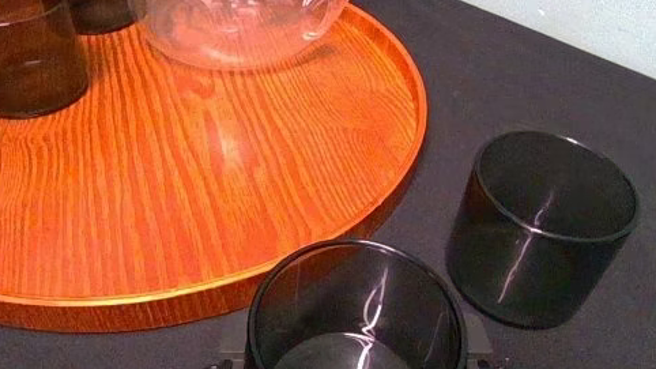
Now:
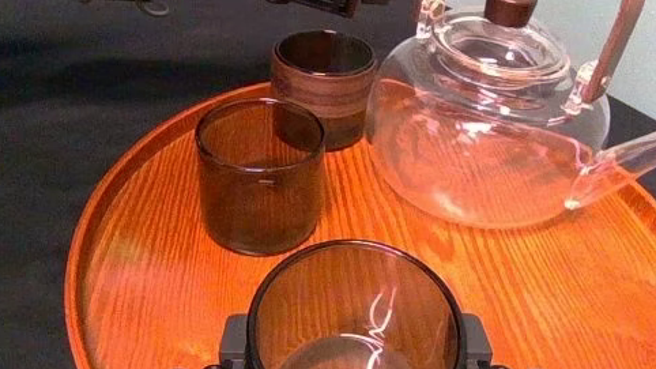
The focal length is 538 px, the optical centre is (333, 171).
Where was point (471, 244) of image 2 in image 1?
[231, 83]
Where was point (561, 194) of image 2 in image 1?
[299, 27]
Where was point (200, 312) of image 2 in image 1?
out of view
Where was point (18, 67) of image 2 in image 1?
out of view
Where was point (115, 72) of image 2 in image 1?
out of view
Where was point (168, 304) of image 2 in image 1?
out of view
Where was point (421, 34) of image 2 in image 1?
out of view
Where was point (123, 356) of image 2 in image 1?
out of view
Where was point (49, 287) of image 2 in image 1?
out of view
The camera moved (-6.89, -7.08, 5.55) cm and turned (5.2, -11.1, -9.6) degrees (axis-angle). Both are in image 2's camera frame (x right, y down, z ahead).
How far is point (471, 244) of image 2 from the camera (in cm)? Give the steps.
In image 1: (231, 83)
Lens distortion: small
Without the rotation = (231, 83) rotated by (-5.2, 11.1, 9.6) degrees = (348, 127)
Shift in x = 348 - 471 = -123 px
Pixels from centre = 348 - 333 = 15 px
Depth = (focal length × move right - pixels from centre × move ahead) / shift = (538 × (-6.89) - 15 × 5.55) / (-123) = (-3706.82 - 83.25) / (-123) = -3790.07 / (-123) = 30.8 cm
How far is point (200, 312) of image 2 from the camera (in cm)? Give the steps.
In image 1: out of view, so can't triangulate
Depth ≈ 25.3 cm
